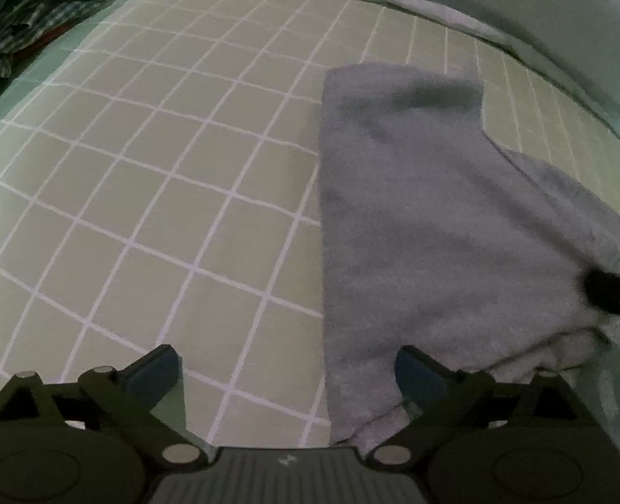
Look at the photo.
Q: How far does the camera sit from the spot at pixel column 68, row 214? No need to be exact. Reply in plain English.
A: Around 157 millimetres.
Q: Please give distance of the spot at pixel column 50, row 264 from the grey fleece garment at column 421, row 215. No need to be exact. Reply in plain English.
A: Close to 194 millimetres.
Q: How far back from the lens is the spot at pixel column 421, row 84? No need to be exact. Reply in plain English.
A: The spot at pixel column 421, row 84 sits about 242 millimetres away.
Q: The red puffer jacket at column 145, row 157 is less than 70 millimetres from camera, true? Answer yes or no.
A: I don't see the red puffer jacket anywhere in the frame.
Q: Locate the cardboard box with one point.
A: I don't see any cardboard box in this image.
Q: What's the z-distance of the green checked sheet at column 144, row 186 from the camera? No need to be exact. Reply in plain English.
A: The green checked sheet at column 144, row 186 sits about 173 millimetres away.
